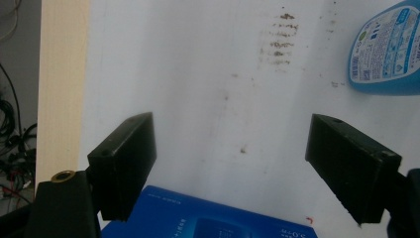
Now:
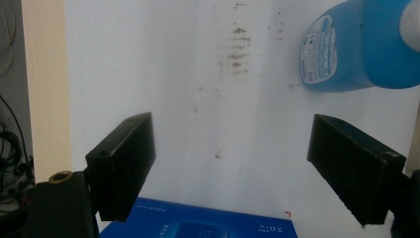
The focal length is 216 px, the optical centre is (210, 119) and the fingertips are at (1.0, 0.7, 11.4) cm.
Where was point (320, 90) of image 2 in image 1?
[371, 92]
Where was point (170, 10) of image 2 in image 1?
out of view
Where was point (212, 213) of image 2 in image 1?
[230, 211]
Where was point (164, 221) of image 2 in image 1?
[180, 215]
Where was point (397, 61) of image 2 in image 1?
out of view
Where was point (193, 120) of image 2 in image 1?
[222, 109]
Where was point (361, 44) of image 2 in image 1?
out of view
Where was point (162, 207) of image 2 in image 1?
[177, 199]
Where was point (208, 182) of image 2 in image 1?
[229, 178]
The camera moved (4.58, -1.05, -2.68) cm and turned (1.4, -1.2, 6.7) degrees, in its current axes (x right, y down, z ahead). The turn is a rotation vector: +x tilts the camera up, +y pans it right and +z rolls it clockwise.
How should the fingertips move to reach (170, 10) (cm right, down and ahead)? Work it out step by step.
Match in image 1: out of view, so can't triangulate
Estimated depth ≈ 30.1 cm
Right of the camera = (x - centre x) · depth / focal length = (170 - 210) · 30.1 / 216 = -5.6 cm
Down from the camera = (y - centre y) · depth / focal length = (10 - 119) · 30.1 / 216 = -15.2 cm
Offset = (right, down, depth) - fingertips = (-5.6, -15.2, 30.1) - (1.0, 0.7, 11.4) = (-6.6, -15.9, 18.7) cm
If I closed now, would that point be between the fingertips? no
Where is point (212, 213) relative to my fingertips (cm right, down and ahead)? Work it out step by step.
Match in image 1: (230, 211)
Lens distortion: small
With the camera's turn undone = (230, 211) rotated by (-1.4, 1.2, -6.7) degrees = (246, 214)
Disparity in x = 246 - 212 = 34 px
Pixels from centre = 246 - 210 = 36 px
Depth = (focal length · move right - pixels from centre · move ahead) / disparity = (216 · 4.58 - 36 · (-2.68)) / 34 = (989.28 - (-96.48)) / 34 = 1085.76 / 34 = 31.9 cm
Right of the camera = (x - centre x) · depth / focal length = (212 - 210) · 31.9 / 216 = 0.3 cm
Down from the camera = (y - centre y) · depth / focal length = (213 - 119) · 31.9 / 216 = 13.9 cm
Offset = (right, down, depth) - fingertips = (0.3, 13.9, 31.9) - (1.0, 0.7, 11.4) = (-0.7, 13.2, 20.5) cm
If I closed now, would that point be between the fingertips? no
